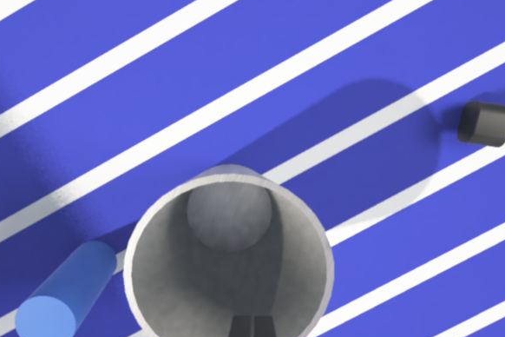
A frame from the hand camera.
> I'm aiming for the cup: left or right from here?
left
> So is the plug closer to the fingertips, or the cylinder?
the cylinder
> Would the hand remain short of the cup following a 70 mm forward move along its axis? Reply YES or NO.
YES
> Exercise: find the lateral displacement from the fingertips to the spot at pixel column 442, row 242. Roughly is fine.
right by 131 mm
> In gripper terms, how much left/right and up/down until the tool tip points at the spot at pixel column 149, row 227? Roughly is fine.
left by 45 mm / up by 9 mm
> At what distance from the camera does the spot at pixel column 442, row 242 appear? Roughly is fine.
298 mm
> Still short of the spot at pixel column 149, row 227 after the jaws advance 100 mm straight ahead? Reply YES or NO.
NO
